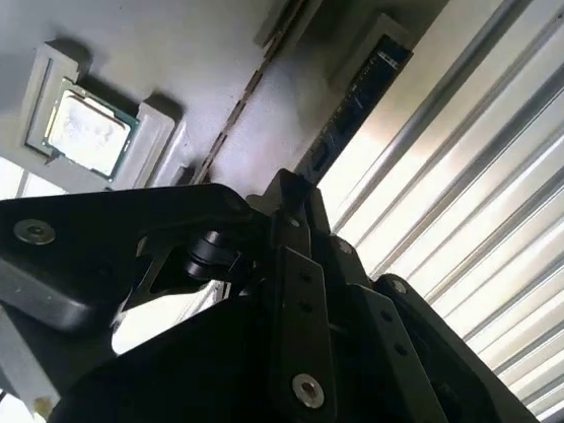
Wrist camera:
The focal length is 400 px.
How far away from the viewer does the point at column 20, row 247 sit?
69 mm from the camera.
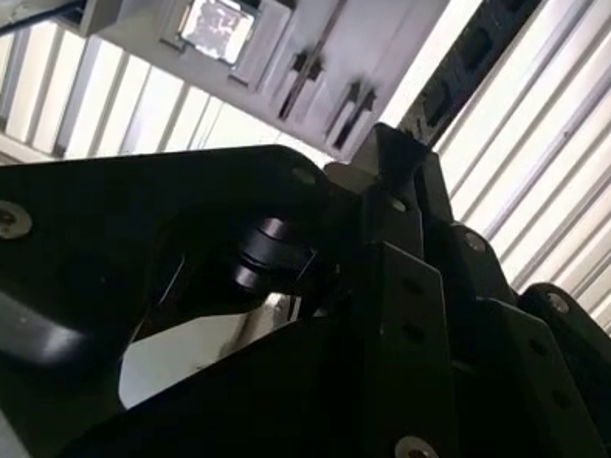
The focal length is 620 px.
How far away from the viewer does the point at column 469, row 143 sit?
367 mm from the camera.
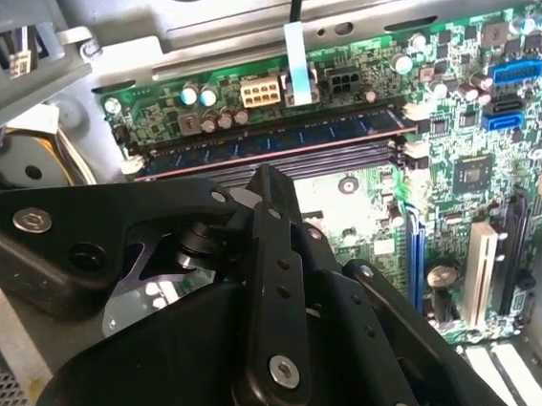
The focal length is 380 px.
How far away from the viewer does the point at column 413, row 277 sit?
254 mm from the camera.
